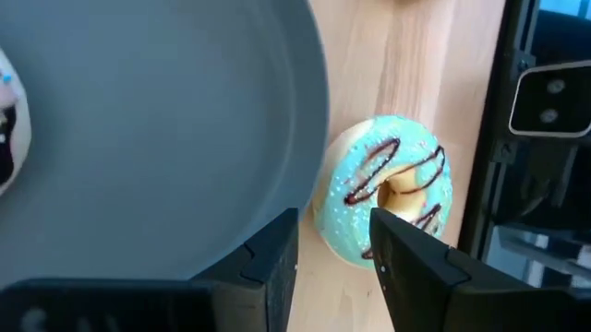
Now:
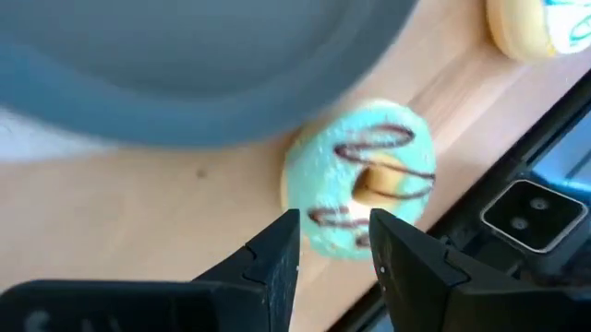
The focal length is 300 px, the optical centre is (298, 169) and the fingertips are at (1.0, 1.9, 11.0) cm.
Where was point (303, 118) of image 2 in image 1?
[309, 196]
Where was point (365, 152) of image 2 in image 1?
[369, 185]
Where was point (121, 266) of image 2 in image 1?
out of view
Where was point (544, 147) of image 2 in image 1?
[527, 22]
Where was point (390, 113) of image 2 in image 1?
[367, 139]
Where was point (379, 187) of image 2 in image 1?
[403, 188]
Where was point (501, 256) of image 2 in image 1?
[553, 153]
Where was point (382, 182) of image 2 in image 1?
[402, 183]
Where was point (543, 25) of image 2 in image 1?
out of view
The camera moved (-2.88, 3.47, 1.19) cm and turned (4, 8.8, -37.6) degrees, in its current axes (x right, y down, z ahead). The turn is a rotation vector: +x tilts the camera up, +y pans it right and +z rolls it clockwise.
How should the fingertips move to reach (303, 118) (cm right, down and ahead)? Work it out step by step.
In image 1: (309, 196)
Lens distortion: small
With the camera's turn undone = (309, 196) rotated by (-4, -8.8, 37.6) degrees = (240, 203)
Disparity in y = 203 - 118 = 85 px
Pixels from centre = 203 - 169 = 34 px
Depth = (focal length * move down - pixels from centre * move ahead) / disparity = (300 * 3.47 - 34 * 1.19) / 85 = (1041 - 40.46) / 85 = 1000.54 / 85 = 11.8 cm
Right of the camera = (x - centre x) * depth / focal length = (303 - 298) * 11.8 / 300 = 0.2 cm
Down from the camera = (y - centre y) * depth / focal length = (118 - 169) * 11.8 / 300 = -2.0 cm
From the fingertips = (right, down, depth) - fingertips = (0.2, -2.0, 11.8) - (1.0, 1.9, 11.0) = (-0.8, -3.9, 0.8) cm
Between the fingers? no
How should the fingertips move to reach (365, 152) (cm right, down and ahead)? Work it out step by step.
In image 1: (369, 185)
Lens distortion: small
With the camera's turn undone = (369, 185) rotated by (-4, -8.8, 37.6) degrees = (295, 229)
Disparity in y = 229 - 152 = 77 px
Pixels from centre = 229 - 169 = 60 px
Depth = (focal length * move down - pixels from centre * move ahead) / disparity = (300 * 3.47 - 60 * 1.19) / 77 = (1041 - 71.4) / 77 = 969.6 / 77 = 12.6 cm
Right of the camera = (x - centre x) * depth / focal length = (365 - 298) * 12.6 / 300 = 2.8 cm
Down from the camera = (y - centre y) * depth / focal length = (152 - 169) * 12.6 / 300 = -0.7 cm
From the fingertips = (right, down, depth) - fingertips = (2.8, -0.7, 12.6) - (1.0, 1.9, 11.0) = (1.8, -2.6, 1.6) cm
Between the fingers? no
